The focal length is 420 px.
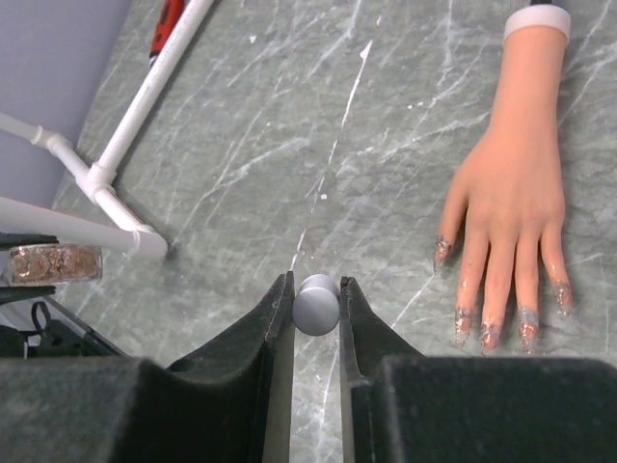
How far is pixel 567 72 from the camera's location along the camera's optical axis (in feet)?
1.075

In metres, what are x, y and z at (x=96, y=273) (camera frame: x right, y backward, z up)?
(-0.117, -0.239, -0.023)

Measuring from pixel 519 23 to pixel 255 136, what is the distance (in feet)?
0.983

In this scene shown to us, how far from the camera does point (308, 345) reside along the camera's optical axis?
40.2 cm

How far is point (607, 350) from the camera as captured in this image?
0.898 ft

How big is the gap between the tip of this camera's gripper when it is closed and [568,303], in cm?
22.0

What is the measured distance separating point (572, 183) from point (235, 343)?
31.7 centimetres

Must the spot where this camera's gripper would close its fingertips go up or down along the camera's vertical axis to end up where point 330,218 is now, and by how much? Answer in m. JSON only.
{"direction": "up", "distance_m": 0.031}

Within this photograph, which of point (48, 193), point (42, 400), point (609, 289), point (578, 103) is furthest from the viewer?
point (48, 193)

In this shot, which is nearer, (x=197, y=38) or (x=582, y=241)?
(x=582, y=241)

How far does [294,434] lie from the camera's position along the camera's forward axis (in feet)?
1.275

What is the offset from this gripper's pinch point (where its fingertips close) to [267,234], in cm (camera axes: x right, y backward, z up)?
(-4.7, -31.0, 1.4)

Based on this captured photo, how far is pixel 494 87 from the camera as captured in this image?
1.178 ft

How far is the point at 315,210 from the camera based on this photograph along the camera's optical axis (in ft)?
1.417

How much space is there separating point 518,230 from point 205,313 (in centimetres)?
34.0

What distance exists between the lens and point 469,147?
359 mm

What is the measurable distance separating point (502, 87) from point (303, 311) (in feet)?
0.928

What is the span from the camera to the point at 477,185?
317 mm

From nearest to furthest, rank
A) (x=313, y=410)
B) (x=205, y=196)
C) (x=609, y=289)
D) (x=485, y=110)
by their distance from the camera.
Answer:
1. (x=609, y=289)
2. (x=485, y=110)
3. (x=313, y=410)
4. (x=205, y=196)

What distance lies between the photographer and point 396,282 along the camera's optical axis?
36.8 cm

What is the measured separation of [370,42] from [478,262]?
26.9 cm

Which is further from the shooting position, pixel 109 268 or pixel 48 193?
pixel 48 193

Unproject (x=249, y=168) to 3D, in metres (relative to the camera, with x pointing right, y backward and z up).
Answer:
(-0.069, -0.496, 0.074)

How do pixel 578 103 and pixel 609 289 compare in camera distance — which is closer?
pixel 609 289

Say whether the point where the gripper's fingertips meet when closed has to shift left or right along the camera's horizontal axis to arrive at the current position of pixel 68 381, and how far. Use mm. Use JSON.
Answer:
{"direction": "left", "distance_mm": 23}

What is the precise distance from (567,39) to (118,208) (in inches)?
20.83

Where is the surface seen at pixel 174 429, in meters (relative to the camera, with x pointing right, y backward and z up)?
(-0.014, -0.045, -0.021)
